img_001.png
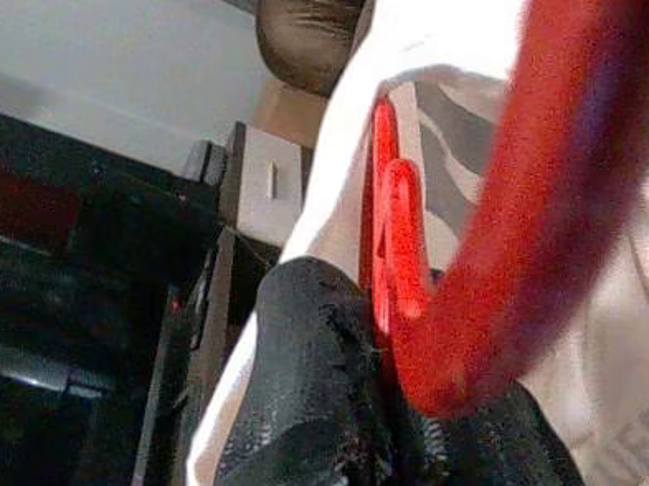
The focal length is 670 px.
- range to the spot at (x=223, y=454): 7 centimeters
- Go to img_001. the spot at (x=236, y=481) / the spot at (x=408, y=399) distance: 2 centimeters
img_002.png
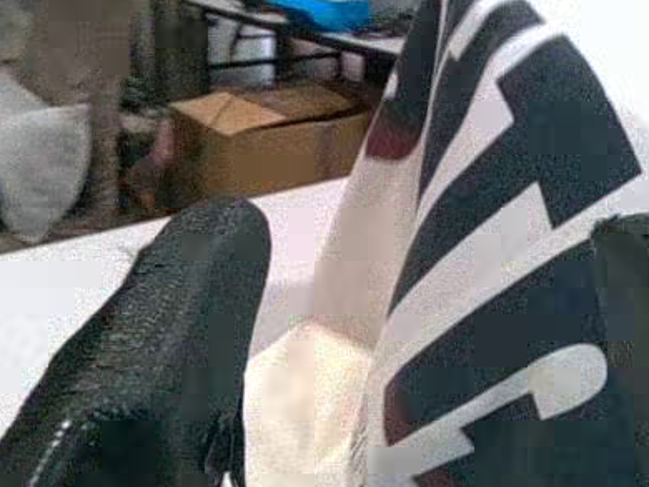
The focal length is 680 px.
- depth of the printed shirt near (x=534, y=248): 20 centimeters
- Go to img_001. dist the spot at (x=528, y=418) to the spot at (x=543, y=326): 1 centimeter
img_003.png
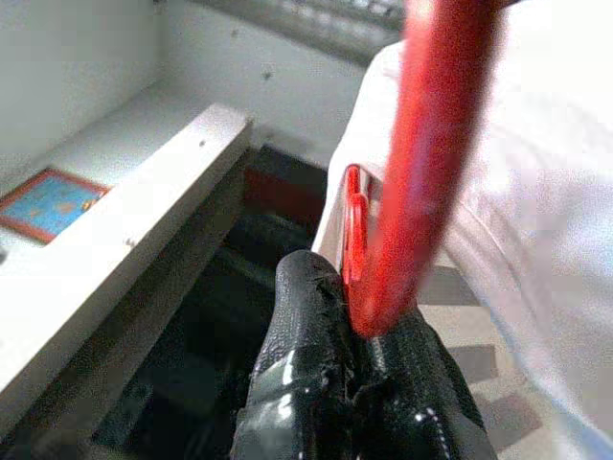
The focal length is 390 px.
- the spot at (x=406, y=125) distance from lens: 6 centimeters
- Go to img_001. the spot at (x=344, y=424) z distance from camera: 6 centimeters
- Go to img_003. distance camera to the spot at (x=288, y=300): 7 centimeters
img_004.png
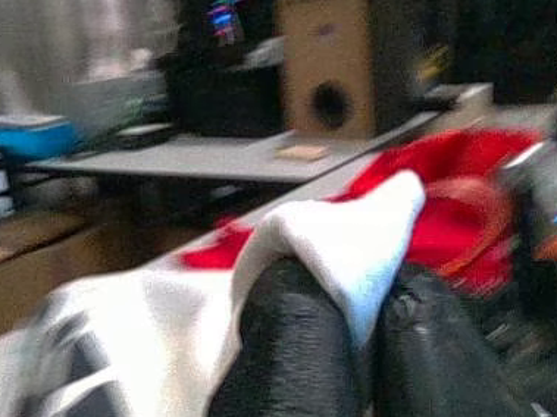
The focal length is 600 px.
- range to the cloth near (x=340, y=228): 8 centimeters
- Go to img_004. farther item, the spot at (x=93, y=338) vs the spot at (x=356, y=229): The spot at (x=93, y=338)
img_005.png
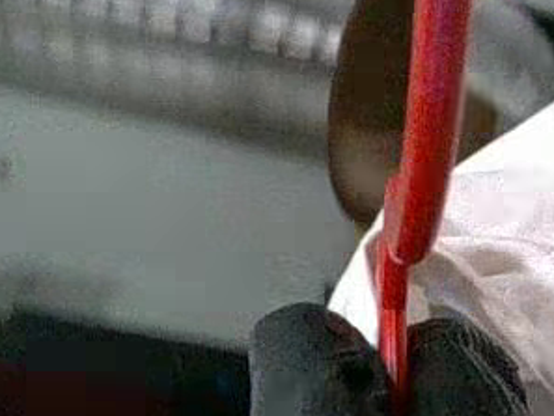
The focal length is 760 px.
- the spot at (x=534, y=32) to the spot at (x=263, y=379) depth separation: 99 centimeters
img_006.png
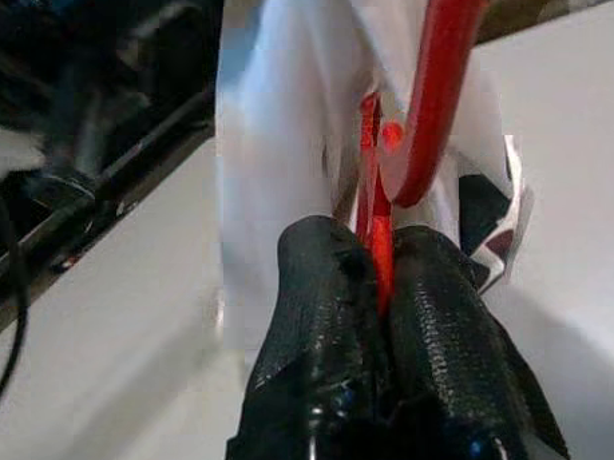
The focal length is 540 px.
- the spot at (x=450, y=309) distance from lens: 7 centimeters
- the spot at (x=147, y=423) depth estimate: 38 centimeters
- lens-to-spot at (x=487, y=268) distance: 30 centimeters
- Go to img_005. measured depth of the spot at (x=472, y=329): 8 centimeters
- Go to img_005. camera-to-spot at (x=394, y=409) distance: 7 centimeters
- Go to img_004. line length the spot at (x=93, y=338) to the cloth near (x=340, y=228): 20 centimeters
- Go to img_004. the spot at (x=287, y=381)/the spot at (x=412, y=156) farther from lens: The spot at (x=412, y=156)
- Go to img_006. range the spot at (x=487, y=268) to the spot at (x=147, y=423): 25 centimeters
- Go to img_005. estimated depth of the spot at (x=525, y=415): 7 centimeters
